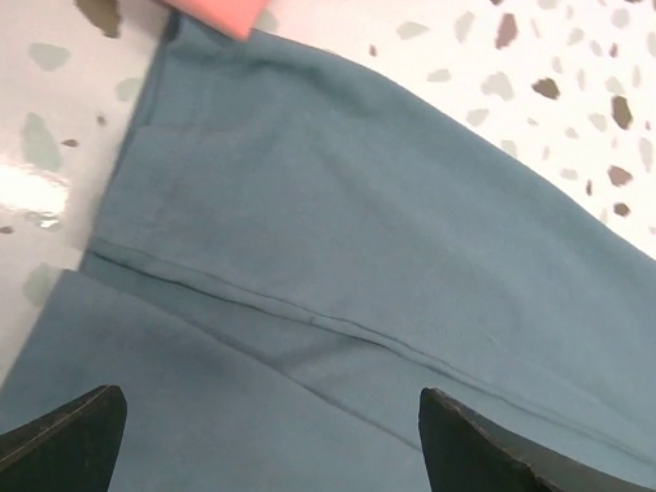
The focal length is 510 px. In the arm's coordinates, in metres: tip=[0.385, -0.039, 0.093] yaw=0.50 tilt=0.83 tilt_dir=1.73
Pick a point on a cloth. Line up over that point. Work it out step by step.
Cloth: at (313, 252)
Going straight down, the gripper lands at: (212, 357)
Gap right in the picture ≈ 0.049 m
Gap up in the picture ≈ 0.047 m
Picture right, in the arm's axes = (cos(yaw), sin(yaw)) = (cos(0.50), sin(0.50)) = (0.878, 0.479)
Picture up, in the arm's axes = (-sin(yaw), cos(yaw)) = (-0.479, 0.878)
Move = gap right * picture right + gap up * picture up = 0.049 * (0.878, 0.479) + 0.047 * (-0.479, 0.878) = (0.021, 0.065) m
Target = tip + move = (0.385, -0.039) + (0.021, 0.065) = (0.406, 0.026) m
Distance to move = sqrt(0.021^2 + 0.065^2) = 0.068 m
Lined up before the move (within 0.02 m)? 0.068 >= 0.02, so no
